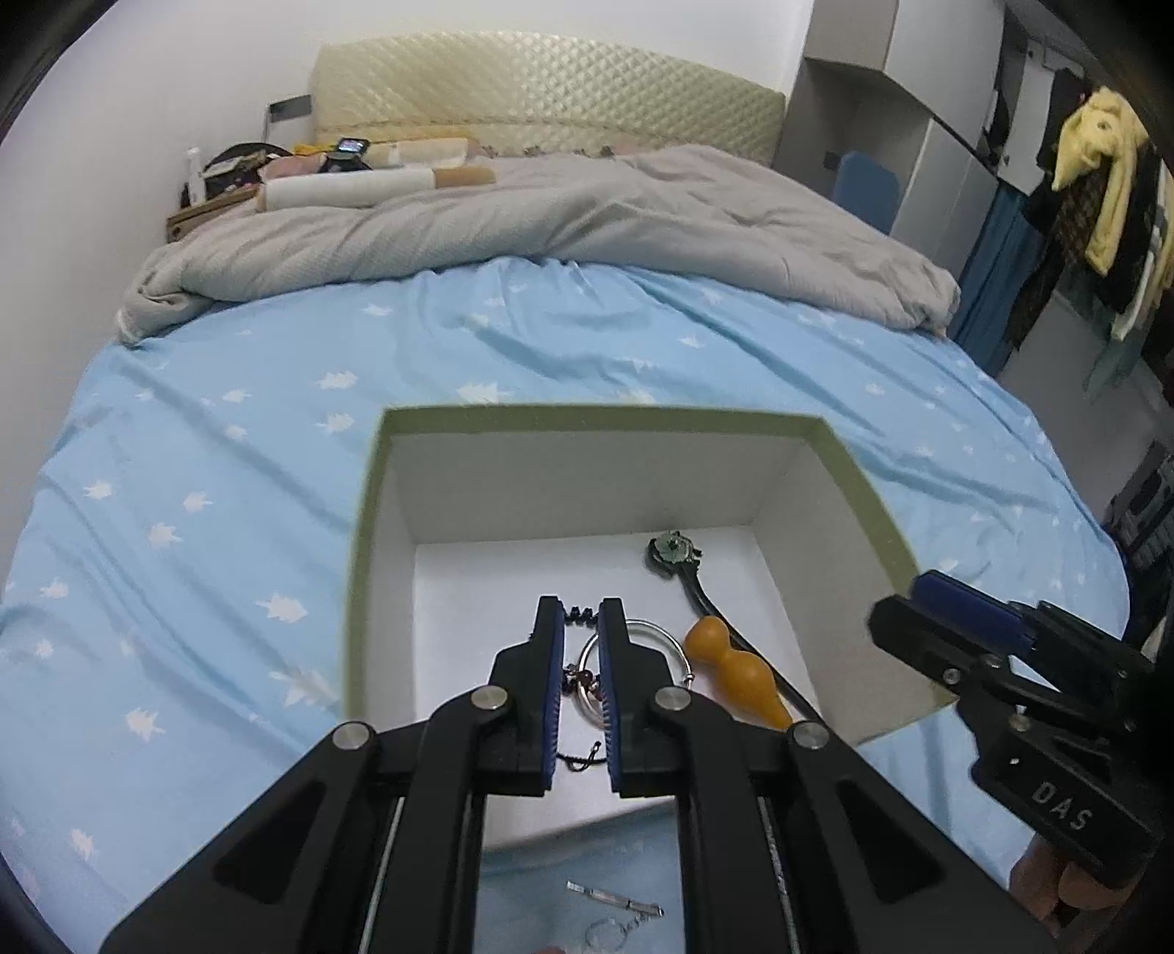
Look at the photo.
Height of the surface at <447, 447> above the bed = 0.081 m
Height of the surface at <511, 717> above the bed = 0.149 m
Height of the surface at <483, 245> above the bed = 0.029 m
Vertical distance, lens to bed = 0.235 m
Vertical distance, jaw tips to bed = 0.114 m
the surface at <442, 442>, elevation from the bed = 0.084 m
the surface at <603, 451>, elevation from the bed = 0.074 m
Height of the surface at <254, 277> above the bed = 0.032 m
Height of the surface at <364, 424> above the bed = 0.000 m
